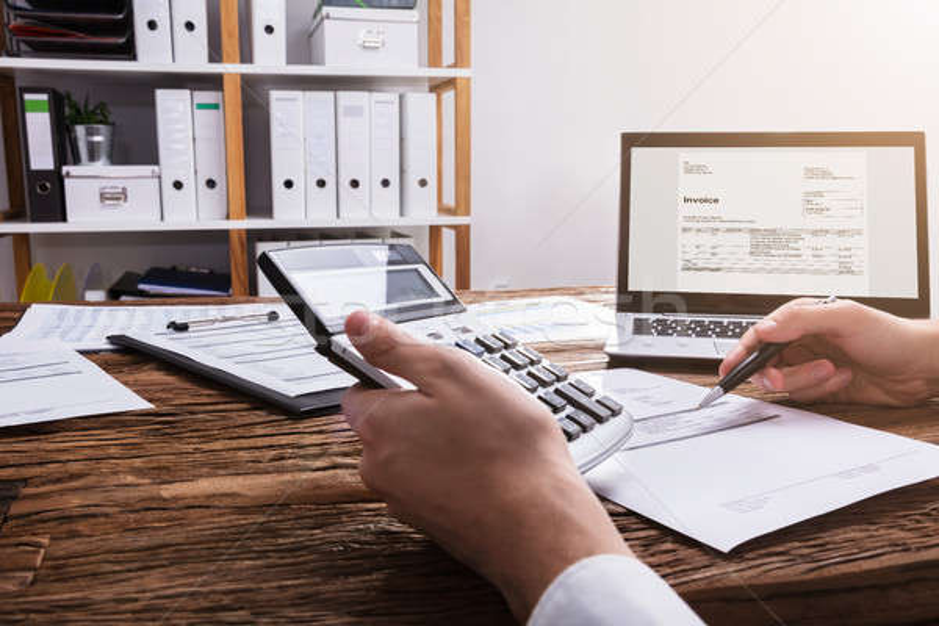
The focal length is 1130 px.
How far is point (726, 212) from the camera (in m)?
1.246
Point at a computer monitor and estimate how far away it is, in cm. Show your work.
Location: (772, 223)
Opposite edges: (622, 223), (925, 219)
Span in pixels = √((925 − 622)² + (223 − 219)²) = 303 px
Real span ≈ 32.9 cm
Depth = focal length × real span / span in pixels = 1130 × 32.9 / 303 = 122.7 cm
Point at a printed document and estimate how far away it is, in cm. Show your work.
Location: (259, 354)
Opposite edges: (124, 332), (352, 379)
Span in pixels = √((352 − 124)² + (379 − 332)²) = 233 px
Real span ≈ 21.3 cm
Depth = focal length × real span / span in pixels = 1130 × 21.3 / 233 = 103.3 cm
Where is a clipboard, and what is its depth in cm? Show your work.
Location: (240, 385)
Opposite edges: (108, 338), (337, 410)
Span in pixels = √((337 − 108)² + (410 − 338)²) = 240 px
Real span ≈ 18.9 cm
Depth = focal length × real span / span in pixels = 1130 × 18.9 / 240 = 89.0 cm
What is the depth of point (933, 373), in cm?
92.3
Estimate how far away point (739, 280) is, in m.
1.223
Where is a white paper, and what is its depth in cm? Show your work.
Location: (742, 460)
Opposite edges: (598, 467), (936, 476)
Span in pixels = √((936 − 598)² + (476 − 467)²) = 338 px
Real span ≈ 22.9 cm
Depth = focal length × real span / span in pixels = 1130 × 22.9 / 338 = 76.6 cm
